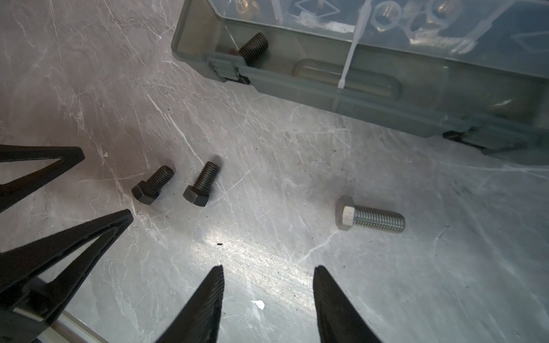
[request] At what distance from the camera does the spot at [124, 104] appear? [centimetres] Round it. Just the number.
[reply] 24
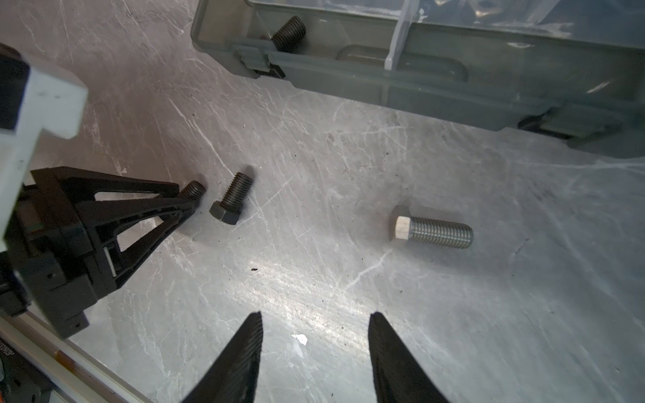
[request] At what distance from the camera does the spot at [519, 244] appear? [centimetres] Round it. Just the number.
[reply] 15
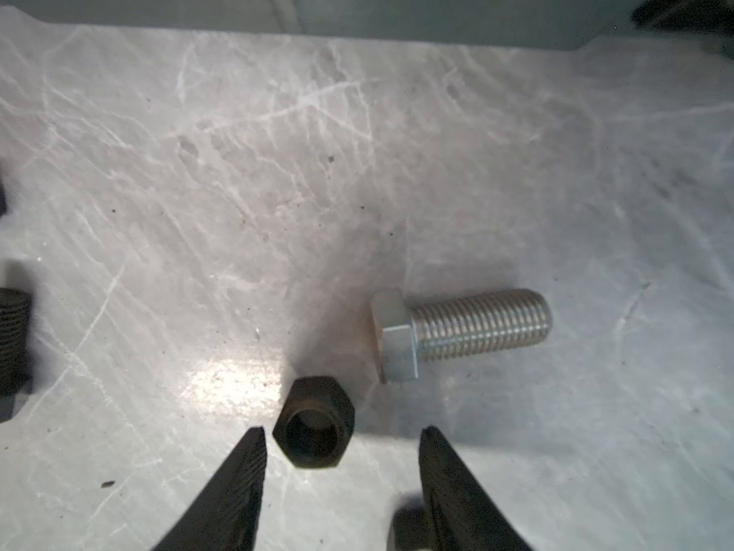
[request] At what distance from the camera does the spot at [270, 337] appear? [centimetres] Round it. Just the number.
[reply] 11
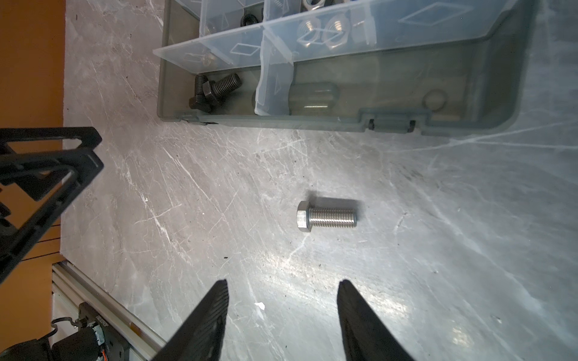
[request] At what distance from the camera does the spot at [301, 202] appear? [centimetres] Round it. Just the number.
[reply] 19
